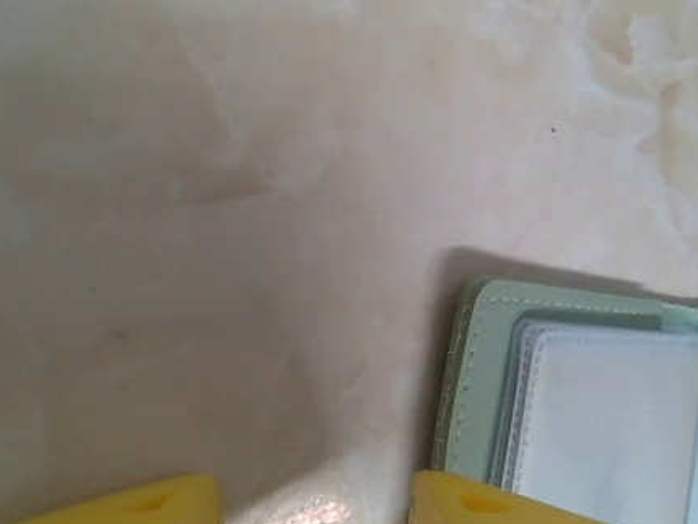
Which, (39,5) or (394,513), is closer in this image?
(39,5)

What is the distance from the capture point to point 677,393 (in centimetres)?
14.4

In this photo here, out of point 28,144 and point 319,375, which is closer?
point 28,144

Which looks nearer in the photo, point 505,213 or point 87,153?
point 87,153

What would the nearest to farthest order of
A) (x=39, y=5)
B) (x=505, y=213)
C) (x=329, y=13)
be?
(x=39, y=5) → (x=329, y=13) → (x=505, y=213)

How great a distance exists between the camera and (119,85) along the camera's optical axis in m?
0.079

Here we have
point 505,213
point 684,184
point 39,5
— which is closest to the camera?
point 39,5

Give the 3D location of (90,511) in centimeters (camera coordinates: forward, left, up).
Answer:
(7.4, 3.1, -3.0)

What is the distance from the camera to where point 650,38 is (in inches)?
5.33

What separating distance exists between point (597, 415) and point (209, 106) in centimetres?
9.5

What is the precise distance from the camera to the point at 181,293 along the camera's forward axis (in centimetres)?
8.6

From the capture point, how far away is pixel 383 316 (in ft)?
0.345

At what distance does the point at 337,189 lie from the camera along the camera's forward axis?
0.098 meters

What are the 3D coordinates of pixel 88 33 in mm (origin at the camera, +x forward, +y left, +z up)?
(76, 32, 28)

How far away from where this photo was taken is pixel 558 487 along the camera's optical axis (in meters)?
0.127

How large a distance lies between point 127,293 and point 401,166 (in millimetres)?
47

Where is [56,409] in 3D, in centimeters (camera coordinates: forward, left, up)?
(7.8, 3.7, -1.9)

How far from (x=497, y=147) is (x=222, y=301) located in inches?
2.25

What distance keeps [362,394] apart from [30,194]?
5.8 cm

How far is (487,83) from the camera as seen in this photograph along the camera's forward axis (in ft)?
0.368

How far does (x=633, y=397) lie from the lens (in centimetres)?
13.4

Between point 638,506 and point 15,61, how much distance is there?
0.145m
